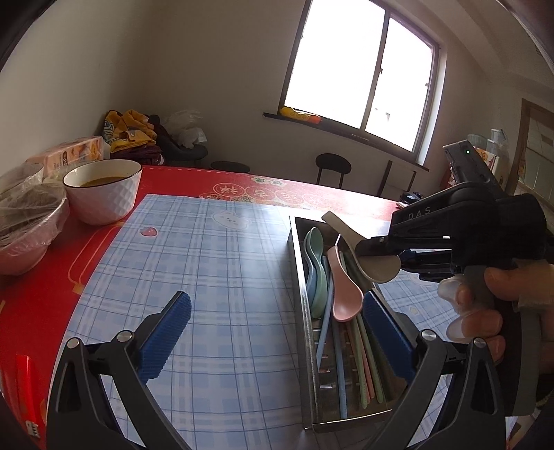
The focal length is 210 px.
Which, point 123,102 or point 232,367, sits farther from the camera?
point 123,102

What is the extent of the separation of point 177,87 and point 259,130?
0.579 m

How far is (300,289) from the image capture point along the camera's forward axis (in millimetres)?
188

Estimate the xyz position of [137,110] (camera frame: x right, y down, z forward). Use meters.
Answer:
(-0.785, -0.685, 0.888)

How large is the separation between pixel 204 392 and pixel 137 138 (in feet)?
2.751

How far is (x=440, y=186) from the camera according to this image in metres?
1.643

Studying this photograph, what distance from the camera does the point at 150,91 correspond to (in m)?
0.889

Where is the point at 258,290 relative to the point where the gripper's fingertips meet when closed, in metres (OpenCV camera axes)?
(-0.018, 0.032, 0.099)

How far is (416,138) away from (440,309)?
1.944m

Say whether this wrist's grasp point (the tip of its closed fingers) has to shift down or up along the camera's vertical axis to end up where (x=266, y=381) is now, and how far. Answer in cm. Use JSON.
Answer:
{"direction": "down", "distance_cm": 8.6}

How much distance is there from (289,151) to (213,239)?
113.0cm

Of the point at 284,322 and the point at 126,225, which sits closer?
the point at 284,322

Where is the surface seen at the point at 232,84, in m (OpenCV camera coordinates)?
(-0.249, -0.839, 1.006)

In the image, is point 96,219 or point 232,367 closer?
point 232,367

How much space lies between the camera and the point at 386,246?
16.7cm

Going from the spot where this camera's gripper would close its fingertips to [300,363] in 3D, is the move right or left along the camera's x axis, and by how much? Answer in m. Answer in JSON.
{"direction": "right", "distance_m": 0.021}

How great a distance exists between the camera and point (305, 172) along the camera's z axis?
137.9 cm

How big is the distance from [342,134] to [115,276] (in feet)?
4.780

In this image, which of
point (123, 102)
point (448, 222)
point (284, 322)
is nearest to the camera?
point (448, 222)

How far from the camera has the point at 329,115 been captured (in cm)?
134.7

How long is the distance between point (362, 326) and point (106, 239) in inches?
13.52

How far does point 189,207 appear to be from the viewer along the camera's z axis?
360 mm

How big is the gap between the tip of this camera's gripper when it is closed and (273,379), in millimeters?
87

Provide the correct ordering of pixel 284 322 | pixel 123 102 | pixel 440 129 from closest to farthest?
pixel 284 322
pixel 123 102
pixel 440 129

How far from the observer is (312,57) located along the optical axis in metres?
1.094

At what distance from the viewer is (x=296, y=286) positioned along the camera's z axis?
0.684 feet

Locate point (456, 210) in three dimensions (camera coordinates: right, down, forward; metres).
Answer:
(0.112, -0.012, 0.095)
